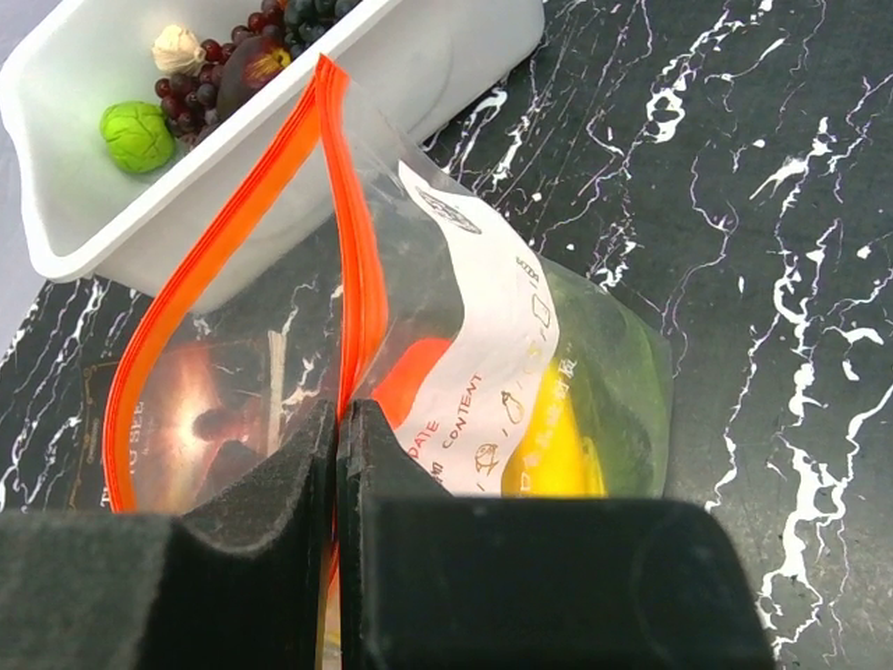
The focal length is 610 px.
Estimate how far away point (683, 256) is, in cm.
36.5
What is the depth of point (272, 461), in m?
0.103
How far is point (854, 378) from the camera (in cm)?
30.4
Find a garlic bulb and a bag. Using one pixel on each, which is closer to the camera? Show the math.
Garlic bulb: pixel (179, 55), depth ≈ 56.3 cm
Bag: pixel (433, 342), depth ≈ 16.8 cm
Compare the depths: 16.8 < 56.3
Closer: bag
